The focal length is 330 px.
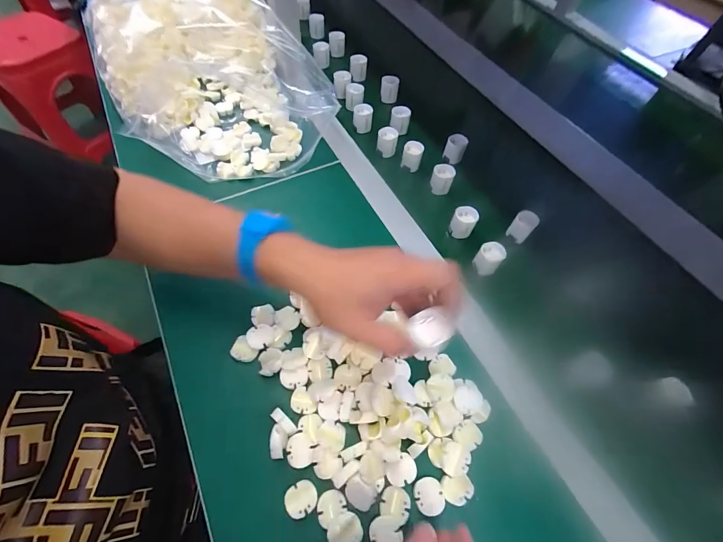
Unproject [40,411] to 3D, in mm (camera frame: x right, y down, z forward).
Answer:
(-219, 96, 223)

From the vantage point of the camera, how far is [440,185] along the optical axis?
18.98 inches

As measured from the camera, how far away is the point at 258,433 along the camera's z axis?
363 millimetres

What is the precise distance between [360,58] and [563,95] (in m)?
0.870

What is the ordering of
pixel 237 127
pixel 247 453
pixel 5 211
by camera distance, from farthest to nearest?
pixel 237 127 → pixel 247 453 → pixel 5 211

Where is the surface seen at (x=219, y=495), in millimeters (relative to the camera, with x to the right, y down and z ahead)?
(-145, 229, 334)

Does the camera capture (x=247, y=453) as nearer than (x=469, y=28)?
Yes

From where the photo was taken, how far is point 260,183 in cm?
47.8

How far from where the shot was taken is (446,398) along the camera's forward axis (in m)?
0.321

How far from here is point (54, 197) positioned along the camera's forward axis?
27.0 centimetres

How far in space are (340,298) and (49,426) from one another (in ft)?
0.720

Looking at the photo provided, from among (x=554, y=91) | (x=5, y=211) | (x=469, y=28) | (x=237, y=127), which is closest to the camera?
(x=5, y=211)

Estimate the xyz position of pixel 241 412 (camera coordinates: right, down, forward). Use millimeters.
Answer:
(-136, 161, 370)

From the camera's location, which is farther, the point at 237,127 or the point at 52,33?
the point at 52,33

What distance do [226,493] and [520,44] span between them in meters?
1.855

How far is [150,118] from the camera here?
19.15 inches

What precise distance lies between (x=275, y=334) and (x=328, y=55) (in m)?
0.599

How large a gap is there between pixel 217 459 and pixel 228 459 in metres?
0.012

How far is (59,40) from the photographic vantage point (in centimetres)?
112.8

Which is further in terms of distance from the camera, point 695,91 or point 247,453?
point 695,91

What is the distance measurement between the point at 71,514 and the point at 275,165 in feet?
1.376

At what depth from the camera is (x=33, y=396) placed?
0.219 m

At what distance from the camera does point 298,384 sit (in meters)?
0.330
